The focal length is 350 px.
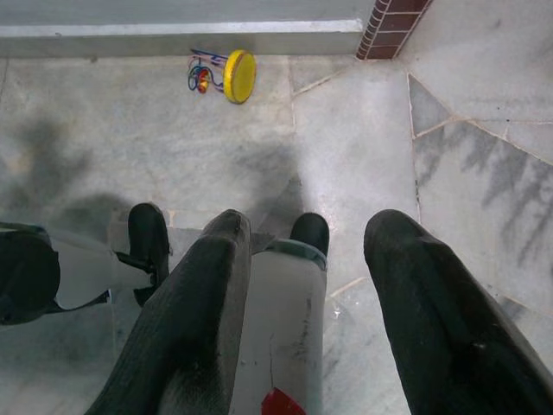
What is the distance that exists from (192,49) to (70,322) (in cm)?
58.0

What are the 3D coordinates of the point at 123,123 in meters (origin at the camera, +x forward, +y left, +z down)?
(0.690, 0.297, -0.160)

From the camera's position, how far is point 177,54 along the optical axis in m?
0.666

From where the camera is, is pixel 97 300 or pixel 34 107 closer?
pixel 97 300

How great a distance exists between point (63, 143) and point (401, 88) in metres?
0.664

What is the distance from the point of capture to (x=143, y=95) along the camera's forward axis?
2.247ft

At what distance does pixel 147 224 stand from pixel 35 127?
356 mm

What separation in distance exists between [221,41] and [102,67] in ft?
0.855

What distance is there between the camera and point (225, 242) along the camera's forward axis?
7.5cm

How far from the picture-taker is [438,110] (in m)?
0.639

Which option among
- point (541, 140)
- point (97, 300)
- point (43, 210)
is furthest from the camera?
point (43, 210)

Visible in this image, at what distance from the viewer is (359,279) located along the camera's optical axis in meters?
0.651

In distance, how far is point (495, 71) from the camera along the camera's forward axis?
2.051 ft

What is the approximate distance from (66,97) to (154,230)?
358 millimetres

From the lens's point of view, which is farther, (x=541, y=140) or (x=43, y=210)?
(x=43, y=210)

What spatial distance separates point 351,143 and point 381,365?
1.350 ft

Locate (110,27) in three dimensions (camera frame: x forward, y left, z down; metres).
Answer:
(0.596, 0.280, -0.302)

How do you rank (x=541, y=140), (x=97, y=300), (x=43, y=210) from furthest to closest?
(x=43, y=210) → (x=541, y=140) → (x=97, y=300)

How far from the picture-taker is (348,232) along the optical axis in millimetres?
653

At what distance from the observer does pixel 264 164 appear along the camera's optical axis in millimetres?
665

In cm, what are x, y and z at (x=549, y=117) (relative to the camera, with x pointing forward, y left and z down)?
(61.9, -48.4, -15.5)

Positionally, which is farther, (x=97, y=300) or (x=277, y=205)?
(x=277, y=205)

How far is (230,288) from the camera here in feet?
0.221
